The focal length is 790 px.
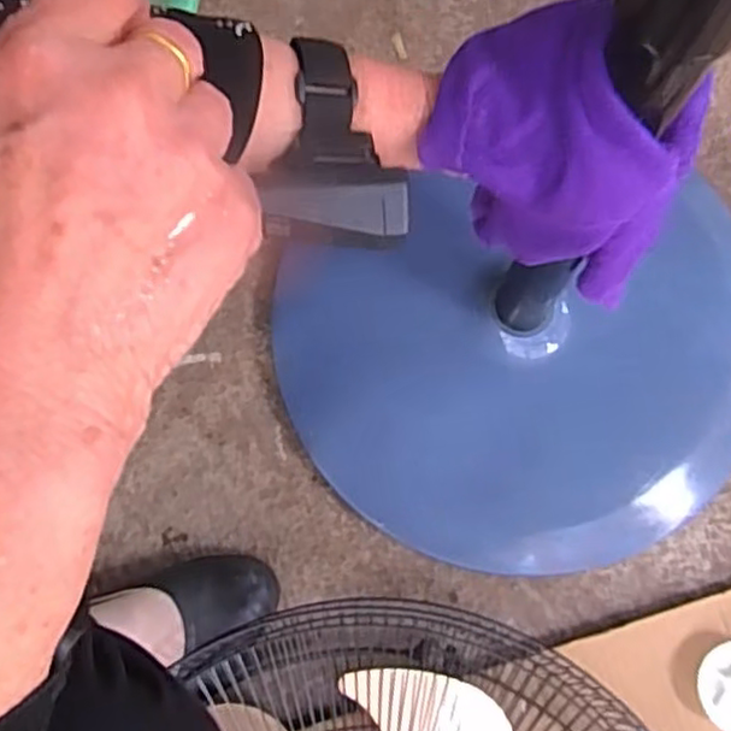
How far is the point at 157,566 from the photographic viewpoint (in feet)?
2.16

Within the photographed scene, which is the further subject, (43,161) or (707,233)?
(707,233)

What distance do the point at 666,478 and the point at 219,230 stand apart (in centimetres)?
55.7

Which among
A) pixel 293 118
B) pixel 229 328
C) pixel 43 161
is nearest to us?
pixel 43 161

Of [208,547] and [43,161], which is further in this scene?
[208,547]

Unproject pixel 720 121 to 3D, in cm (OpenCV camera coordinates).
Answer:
(35.1, -24.3, 77.0)

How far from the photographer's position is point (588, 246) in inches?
15.71

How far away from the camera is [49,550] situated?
0.18 metres

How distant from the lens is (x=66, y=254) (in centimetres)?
17.5

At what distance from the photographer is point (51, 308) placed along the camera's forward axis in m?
0.18

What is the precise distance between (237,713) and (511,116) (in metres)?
0.48

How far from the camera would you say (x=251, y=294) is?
28.54 inches

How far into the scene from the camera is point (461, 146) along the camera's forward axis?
13.45 inches

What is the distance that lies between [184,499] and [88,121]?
1.777 feet

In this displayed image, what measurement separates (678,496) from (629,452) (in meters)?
0.05

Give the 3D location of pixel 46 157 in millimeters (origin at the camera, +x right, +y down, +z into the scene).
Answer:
(-71, -46, 171)

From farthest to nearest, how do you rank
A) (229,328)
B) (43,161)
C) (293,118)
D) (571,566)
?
(229,328)
(571,566)
(293,118)
(43,161)

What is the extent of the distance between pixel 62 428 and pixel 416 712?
48.2 centimetres

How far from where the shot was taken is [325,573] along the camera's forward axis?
2.175ft

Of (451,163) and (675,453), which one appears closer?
(451,163)

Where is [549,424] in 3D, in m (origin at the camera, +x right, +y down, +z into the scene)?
(0.155, 0.049, 0.670)

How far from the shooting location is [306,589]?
658mm

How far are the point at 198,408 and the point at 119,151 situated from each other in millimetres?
540
